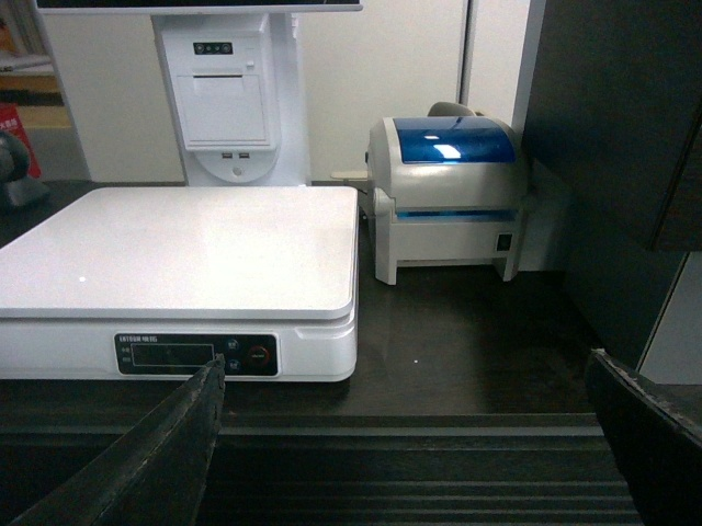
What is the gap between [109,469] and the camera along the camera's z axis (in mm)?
69

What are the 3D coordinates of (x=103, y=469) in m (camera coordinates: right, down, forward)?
(-0.040, 0.031, 0.069)

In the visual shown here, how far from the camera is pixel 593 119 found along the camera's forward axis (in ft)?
1.09

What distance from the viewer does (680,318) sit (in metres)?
0.35

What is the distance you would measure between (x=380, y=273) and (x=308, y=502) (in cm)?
26.2

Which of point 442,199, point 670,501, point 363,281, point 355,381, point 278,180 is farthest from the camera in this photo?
point 278,180

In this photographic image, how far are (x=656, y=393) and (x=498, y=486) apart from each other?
0.38 meters

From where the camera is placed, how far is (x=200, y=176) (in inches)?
25.93

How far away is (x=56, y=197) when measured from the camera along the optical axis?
80.1cm

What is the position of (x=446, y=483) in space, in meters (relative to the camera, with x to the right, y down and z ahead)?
(0.081, 0.194, 0.403)

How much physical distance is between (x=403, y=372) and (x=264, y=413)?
130 mm

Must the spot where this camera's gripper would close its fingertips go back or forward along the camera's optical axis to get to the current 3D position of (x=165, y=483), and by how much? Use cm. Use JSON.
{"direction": "back", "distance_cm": 2.5}

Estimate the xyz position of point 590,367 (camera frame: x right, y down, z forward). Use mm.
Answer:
(52, 21, 98)

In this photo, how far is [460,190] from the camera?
1.580 feet

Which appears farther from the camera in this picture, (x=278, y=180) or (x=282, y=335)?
(x=278, y=180)

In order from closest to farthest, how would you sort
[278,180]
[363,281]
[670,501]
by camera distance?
1. [670,501]
2. [363,281]
3. [278,180]

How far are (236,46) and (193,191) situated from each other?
18.7 cm

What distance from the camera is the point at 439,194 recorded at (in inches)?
18.94

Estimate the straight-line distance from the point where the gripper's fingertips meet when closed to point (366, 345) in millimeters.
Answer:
348

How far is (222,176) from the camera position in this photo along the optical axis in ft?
2.13

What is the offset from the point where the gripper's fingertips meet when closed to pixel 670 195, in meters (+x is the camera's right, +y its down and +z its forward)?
(0.169, -0.067, 0.149)

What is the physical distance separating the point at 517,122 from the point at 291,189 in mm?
287

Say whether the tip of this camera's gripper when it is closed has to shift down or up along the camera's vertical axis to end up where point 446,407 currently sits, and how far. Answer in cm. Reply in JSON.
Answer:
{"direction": "down", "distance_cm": 9.2}

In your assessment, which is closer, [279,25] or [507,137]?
[507,137]

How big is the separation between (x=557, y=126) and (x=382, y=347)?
10.42 inches

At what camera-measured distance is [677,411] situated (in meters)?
0.08

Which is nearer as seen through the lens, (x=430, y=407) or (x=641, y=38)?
(x=641, y=38)
